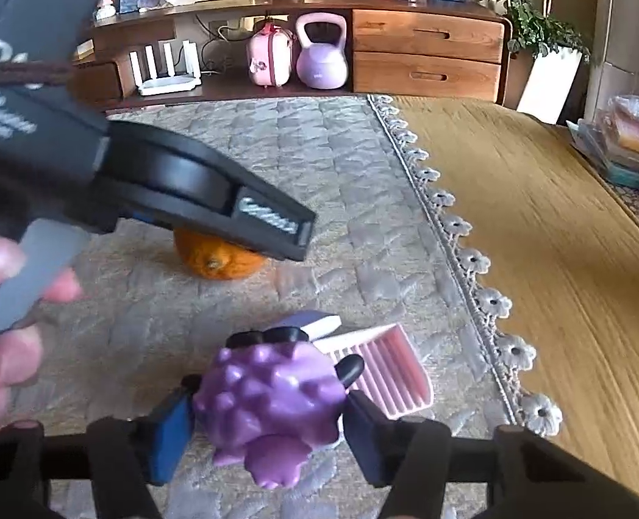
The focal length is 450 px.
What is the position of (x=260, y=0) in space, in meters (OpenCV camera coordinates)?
(-0.189, -0.939, 1.440)

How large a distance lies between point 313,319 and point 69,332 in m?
0.130

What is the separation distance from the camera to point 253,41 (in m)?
1.414

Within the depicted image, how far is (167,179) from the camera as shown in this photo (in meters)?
0.102

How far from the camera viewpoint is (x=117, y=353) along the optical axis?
20.4cm

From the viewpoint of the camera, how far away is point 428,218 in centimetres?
29.3

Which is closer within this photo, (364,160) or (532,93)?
(364,160)

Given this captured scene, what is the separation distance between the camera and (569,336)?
0.212 metres

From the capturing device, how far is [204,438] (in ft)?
0.553

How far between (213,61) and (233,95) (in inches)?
12.32

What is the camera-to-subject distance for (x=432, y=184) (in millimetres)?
329

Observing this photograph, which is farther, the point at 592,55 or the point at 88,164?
the point at 592,55

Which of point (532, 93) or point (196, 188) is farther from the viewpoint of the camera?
point (532, 93)

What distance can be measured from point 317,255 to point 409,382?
10.0cm

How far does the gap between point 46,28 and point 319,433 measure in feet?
0.403

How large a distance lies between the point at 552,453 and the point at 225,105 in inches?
18.32

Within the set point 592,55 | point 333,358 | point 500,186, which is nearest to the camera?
point 333,358

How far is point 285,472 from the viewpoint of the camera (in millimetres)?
118

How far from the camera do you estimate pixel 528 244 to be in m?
0.274

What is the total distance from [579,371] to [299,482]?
0.476 feet

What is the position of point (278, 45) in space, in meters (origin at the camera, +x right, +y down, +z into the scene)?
(-0.124, -0.727, 1.418)

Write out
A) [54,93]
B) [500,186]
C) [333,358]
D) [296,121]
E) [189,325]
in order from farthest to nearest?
1. [296,121]
2. [500,186]
3. [189,325]
4. [333,358]
5. [54,93]

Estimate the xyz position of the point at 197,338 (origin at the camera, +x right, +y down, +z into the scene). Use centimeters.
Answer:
(-5.9, 3.8, 21.2)
